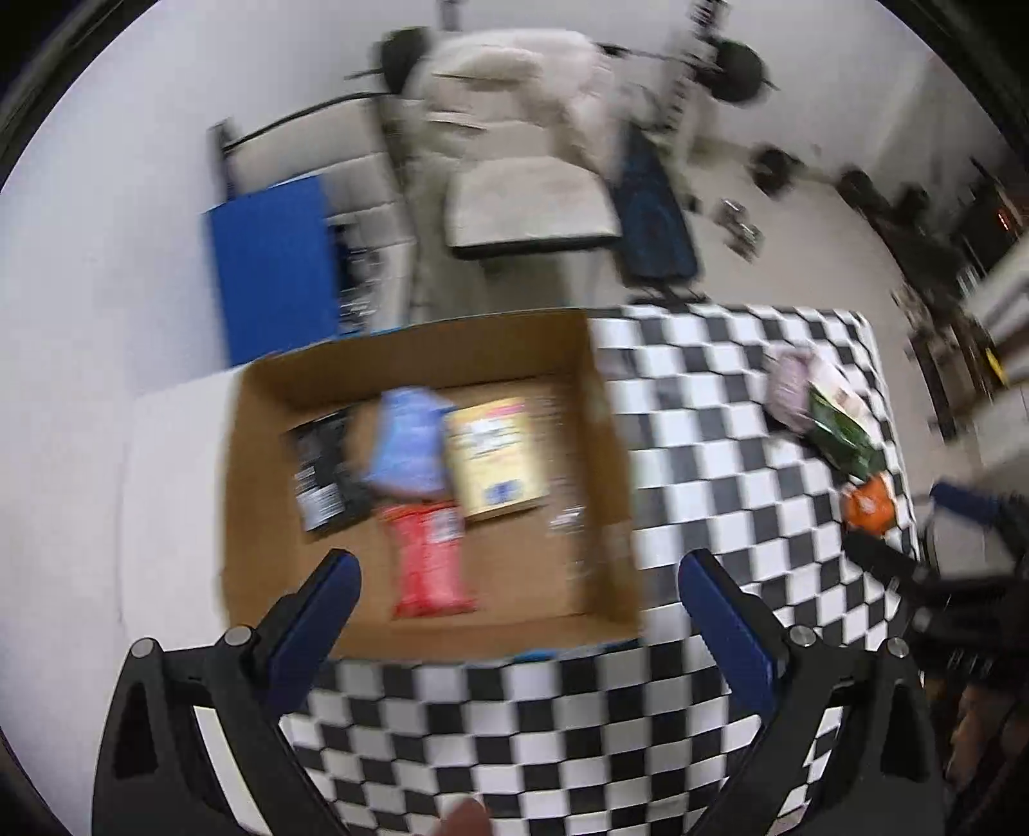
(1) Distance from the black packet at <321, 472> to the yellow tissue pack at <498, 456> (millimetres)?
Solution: Straight-line distance, the yellow tissue pack at <498, 456> to the black packet at <321, 472>: 184 millimeters.
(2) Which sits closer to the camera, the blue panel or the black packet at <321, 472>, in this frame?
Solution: In the comparison between the blue panel and the black packet at <321, 472>, the closer to the camera is the black packet.
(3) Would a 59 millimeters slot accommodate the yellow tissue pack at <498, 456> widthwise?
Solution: Nope.
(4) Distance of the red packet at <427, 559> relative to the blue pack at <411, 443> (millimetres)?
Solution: distance from the blue pack at <411, 443> to the red packet at <427, 559> is roughly 105 millimeters
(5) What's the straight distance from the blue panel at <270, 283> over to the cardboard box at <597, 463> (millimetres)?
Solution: The estimated distance from the cardboard box to the blue panel is 777 millimeters.
